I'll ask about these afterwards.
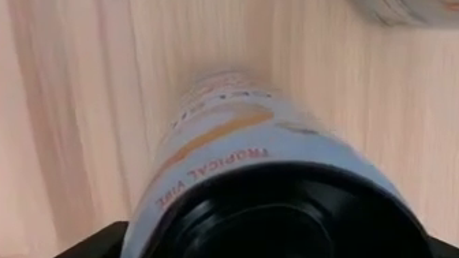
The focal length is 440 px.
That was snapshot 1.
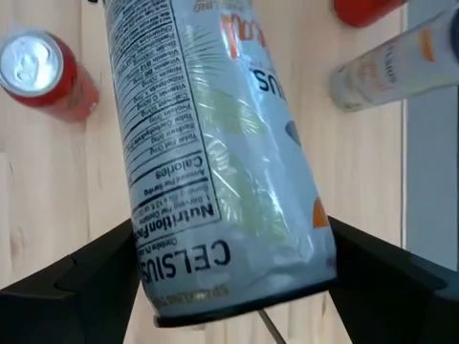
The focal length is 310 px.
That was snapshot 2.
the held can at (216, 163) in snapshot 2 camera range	0.079 m
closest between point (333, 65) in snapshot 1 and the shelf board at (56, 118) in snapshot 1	point (333, 65) in snapshot 1
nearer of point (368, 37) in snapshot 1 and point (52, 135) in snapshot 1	point (368, 37) in snapshot 1
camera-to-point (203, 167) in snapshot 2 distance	0.079 m
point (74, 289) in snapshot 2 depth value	0.058 m
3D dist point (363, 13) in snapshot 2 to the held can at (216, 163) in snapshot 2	0.355 m
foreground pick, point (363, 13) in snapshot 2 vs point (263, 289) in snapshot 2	point (263, 289) in snapshot 2
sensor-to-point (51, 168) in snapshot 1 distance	0.268 m
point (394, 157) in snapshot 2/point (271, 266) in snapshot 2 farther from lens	point (394, 157) in snapshot 2
